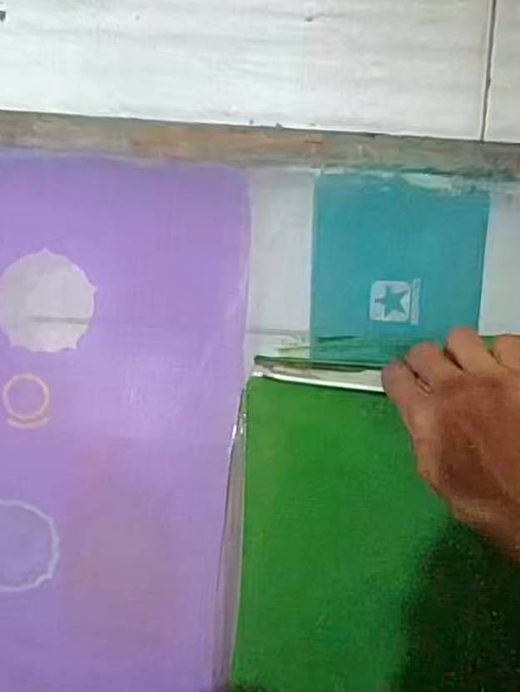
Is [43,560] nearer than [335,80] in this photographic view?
Yes

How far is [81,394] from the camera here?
459 mm

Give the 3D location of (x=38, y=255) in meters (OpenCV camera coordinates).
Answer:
(-0.156, -0.060, 0.465)

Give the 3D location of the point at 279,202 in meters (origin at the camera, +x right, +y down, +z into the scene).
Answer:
(0.016, -0.097, 0.461)

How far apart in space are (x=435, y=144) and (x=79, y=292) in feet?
0.89

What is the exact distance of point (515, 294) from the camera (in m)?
0.45

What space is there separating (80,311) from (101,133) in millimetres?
126

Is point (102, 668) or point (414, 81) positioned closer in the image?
point (102, 668)

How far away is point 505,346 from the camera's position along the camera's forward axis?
366mm

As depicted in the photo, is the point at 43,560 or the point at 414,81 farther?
the point at 414,81

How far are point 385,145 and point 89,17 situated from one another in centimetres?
24.4

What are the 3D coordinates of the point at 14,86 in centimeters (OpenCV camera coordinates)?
(-18.3, -18.8, 51.2)

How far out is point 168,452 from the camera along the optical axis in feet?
1.48

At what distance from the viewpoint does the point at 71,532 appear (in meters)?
0.45

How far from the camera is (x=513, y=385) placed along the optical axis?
0.34 meters

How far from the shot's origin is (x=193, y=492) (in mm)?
445

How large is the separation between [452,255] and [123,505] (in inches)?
11.77

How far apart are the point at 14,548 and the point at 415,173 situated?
39.4 centimetres

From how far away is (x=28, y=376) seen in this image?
45.8 centimetres

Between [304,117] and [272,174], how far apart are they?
0.06 metres

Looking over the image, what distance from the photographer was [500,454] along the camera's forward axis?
31.9 cm
